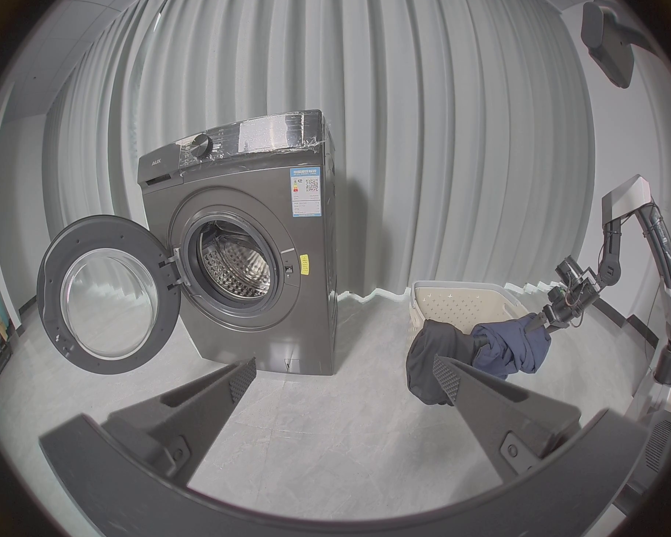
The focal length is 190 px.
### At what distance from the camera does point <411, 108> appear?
The distance from the camera to point <411, 108> is 72.0 centimetres.

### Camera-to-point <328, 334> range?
From where the picture was taken, point <328, 334> is about 58.1 centimetres away.

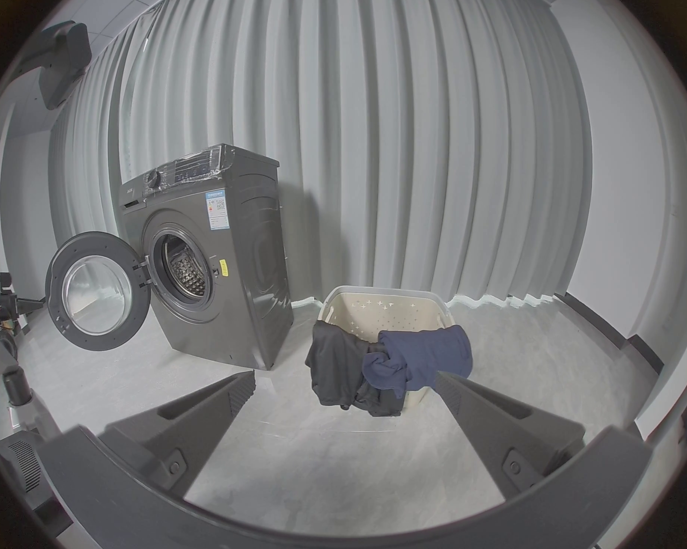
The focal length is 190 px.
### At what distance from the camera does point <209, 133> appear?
The distance from the camera to point <209, 133> is 82.8 centimetres.

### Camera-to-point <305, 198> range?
From where the picture was taken, point <305, 198> is about 103.3 centimetres away.

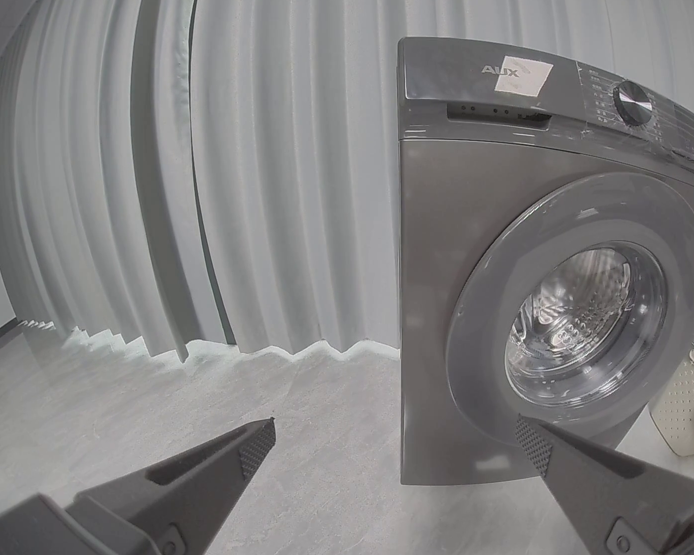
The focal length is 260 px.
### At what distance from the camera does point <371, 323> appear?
The distance from the camera to point <371, 323> is 101.2 centimetres.

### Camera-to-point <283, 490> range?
From where the picture was taken, point <283, 490> is about 54.0 centimetres away.

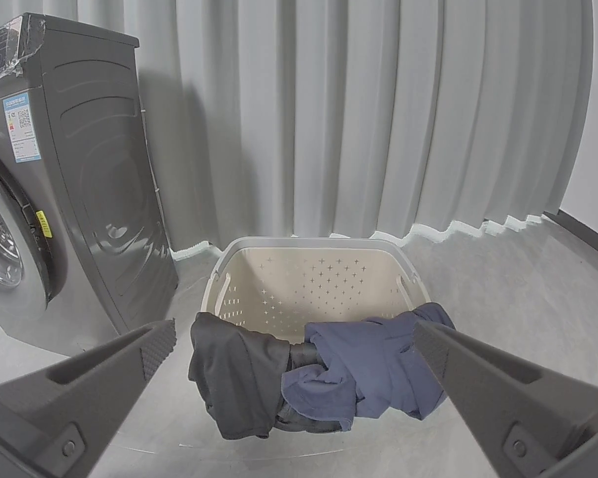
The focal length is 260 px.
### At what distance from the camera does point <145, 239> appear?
The distance from the camera to point <145, 239> is 66.6 centimetres.

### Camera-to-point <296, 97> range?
From where the picture was taken, point <296, 97> is about 83.5 centimetres away.

